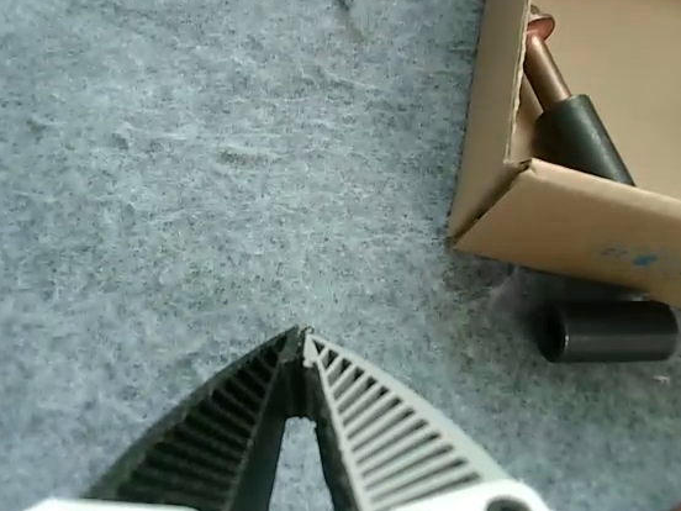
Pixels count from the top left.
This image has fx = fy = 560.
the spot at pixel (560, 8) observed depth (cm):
20.6
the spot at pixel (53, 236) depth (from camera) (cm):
16.5
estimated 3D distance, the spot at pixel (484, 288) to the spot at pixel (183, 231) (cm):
9.4
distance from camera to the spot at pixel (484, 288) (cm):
17.2
